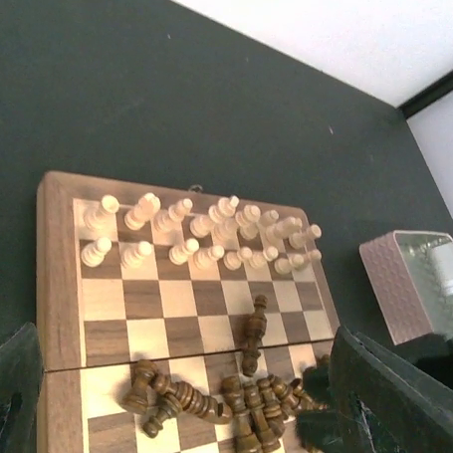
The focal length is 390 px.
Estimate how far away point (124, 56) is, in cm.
43.2
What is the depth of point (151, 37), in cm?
47.5
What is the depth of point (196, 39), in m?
0.53
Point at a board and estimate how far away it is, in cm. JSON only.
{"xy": [109, 316], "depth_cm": 26.9}
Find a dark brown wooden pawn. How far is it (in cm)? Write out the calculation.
Pixel: (135, 400)
Edges: (132, 412), (146, 360)
Size in the image = √((146 - 132)² + (412 - 360)²) = 54 px
Physical size ≈ 3.3 cm
Depth = focal length × physical size / size in the image = 390 × 3.3 / 54 = 23.8 cm
